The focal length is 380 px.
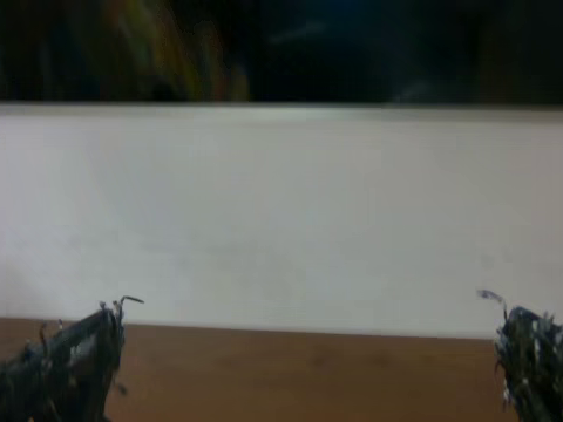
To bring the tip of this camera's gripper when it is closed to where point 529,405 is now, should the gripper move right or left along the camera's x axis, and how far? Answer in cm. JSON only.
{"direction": "right", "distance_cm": 4.8}

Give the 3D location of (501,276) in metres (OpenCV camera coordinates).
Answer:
(0.365, 0.108, 0.610)

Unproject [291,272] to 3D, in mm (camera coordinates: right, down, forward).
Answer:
(18, 104, 647)

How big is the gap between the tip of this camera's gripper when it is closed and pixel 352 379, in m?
0.48

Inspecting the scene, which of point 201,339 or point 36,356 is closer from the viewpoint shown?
point 36,356

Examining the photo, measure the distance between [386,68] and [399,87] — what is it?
0.04 metres

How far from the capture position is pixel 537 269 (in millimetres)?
601

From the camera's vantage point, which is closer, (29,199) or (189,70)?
(189,70)

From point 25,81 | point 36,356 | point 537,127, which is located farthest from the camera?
point 25,81

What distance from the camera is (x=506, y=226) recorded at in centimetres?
59.7

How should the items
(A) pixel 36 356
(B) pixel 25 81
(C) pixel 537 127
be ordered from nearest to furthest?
(A) pixel 36 356
(C) pixel 537 127
(B) pixel 25 81

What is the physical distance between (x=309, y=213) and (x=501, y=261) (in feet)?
1.07

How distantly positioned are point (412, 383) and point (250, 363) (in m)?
0.23

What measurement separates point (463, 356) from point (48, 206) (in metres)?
0.73

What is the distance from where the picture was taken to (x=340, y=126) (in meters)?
0.60

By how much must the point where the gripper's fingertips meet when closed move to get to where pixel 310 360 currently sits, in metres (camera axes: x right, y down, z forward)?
(0.039, 0.189, 0.472)

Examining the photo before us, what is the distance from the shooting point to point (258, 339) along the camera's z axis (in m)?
0.63

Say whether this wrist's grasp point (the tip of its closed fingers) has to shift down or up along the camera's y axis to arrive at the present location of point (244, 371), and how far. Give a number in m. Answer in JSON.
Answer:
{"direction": "down", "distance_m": 0.192}

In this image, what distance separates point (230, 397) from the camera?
484 millimetres

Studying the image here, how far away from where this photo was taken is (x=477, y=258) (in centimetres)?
61.0

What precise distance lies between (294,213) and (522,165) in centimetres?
37.1

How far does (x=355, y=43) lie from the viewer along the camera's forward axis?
23.36 inches

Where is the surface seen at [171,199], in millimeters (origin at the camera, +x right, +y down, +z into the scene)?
(-182, -19, 647)

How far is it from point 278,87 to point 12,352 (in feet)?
1.89

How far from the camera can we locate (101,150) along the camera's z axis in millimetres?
646

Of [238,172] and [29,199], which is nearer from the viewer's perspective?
[238,172]

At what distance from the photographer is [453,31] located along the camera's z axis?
22.54 inches
